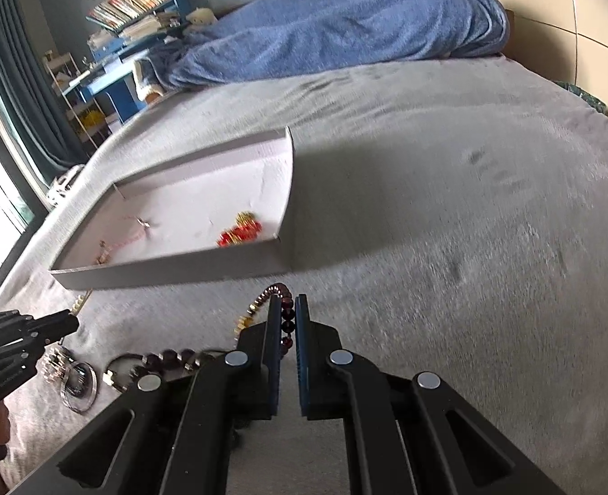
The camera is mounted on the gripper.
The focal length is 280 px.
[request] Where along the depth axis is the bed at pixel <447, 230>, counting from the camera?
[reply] 20.1 centimetres
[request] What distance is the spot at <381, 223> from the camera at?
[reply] 22.3 centimetres
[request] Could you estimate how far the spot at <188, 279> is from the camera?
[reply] 21.6 centimetres
